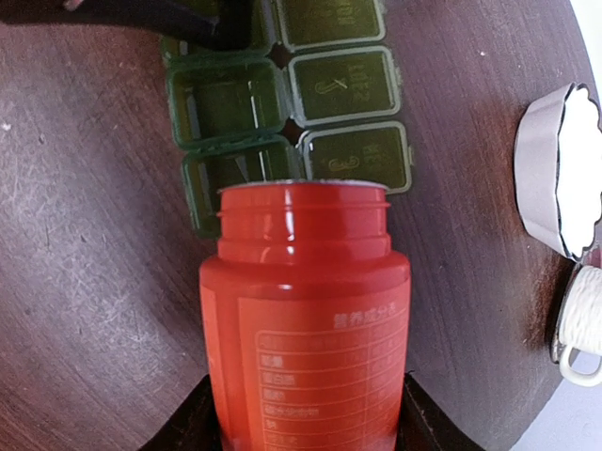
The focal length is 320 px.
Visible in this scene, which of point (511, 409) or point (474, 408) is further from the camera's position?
point (511, 409)

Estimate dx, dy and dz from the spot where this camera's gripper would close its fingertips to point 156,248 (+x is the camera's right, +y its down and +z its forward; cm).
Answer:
(-6.0, -4.5, 2.5)

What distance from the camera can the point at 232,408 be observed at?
2.60 inches

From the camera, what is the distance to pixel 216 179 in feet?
0.37

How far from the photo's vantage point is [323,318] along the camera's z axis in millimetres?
60

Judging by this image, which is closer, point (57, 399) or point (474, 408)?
point (57, 399)

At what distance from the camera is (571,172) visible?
0.514 feet

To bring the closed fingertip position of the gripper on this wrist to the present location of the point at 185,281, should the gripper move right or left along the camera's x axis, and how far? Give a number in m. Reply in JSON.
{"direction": "left", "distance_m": 0.051}

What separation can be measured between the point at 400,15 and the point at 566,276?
332 mm

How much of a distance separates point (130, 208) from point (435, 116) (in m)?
0.16

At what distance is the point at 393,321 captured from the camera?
0.221ft

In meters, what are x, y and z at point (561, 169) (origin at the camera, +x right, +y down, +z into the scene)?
(0.160, -0.034, 0.154)

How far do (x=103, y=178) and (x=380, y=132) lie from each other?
106mm

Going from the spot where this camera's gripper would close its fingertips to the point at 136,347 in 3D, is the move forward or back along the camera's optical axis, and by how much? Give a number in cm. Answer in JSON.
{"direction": "forward", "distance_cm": 2.5}

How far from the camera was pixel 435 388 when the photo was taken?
20.1cm

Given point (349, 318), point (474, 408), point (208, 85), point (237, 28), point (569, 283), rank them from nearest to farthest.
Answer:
point (349, 318), point (237, 28), point (208, 85), point (474, 408), point (569, 283)

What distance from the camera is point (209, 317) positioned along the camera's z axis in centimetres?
7.0

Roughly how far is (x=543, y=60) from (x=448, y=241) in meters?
0.21

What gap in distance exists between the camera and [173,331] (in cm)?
12.3

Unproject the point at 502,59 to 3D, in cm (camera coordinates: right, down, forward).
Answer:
(14.6, -12.1, 18.4)

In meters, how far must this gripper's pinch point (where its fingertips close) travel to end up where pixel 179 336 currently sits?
0.07

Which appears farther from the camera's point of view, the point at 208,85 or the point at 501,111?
the point at 501,111

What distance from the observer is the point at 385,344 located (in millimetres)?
66

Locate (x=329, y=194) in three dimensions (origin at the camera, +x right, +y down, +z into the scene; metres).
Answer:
(0.005, -0.006, 0.064)

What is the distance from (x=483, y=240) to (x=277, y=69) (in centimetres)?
17.2

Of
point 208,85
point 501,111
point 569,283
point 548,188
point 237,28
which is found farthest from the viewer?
point 569,283

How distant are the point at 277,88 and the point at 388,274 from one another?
78 millimetres
